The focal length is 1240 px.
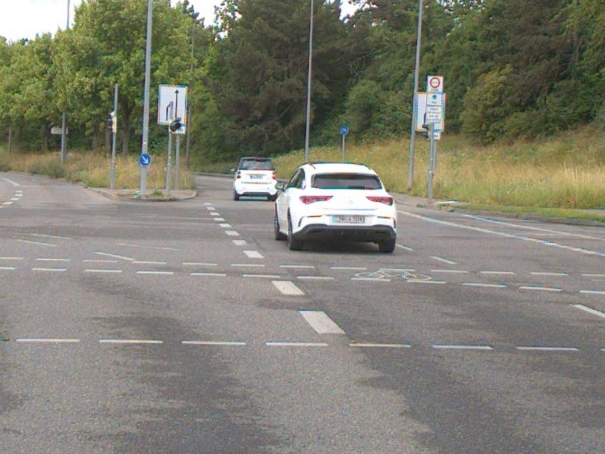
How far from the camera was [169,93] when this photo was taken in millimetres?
52874

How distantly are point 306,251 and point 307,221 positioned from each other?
0.84m

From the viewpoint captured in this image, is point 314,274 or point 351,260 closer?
point 314,274

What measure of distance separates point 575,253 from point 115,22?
43.3 meters

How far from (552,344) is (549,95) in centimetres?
6018

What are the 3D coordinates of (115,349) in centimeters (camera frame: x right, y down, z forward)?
(-145, 91, 966)

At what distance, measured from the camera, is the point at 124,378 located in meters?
8.51

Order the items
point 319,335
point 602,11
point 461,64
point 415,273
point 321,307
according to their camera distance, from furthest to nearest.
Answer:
point 461,64 > point 602,11 > point 415,273 > point 321,307 > point 319,335

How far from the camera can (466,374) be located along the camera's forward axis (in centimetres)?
893

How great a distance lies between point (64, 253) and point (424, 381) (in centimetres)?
1155

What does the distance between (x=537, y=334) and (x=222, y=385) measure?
3707 millimetres

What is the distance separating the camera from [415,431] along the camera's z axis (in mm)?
7140

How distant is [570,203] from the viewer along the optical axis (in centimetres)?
4076

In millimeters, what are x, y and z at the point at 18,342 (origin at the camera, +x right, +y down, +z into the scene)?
(-2281, 886, 9901)

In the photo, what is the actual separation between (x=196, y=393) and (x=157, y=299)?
501 centimetres

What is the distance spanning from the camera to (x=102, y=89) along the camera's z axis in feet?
197

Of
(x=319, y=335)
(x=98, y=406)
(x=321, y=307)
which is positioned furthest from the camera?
(x=321, y=307)

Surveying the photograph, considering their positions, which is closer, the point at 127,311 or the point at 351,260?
the point at 127,311

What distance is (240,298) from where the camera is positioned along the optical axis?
43.4ft

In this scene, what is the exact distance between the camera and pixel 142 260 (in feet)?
59.6

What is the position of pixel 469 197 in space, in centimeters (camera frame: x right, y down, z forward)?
(606, -103, 4582)

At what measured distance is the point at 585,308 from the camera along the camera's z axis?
43.3ft

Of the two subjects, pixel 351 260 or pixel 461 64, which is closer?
pixel 351 260
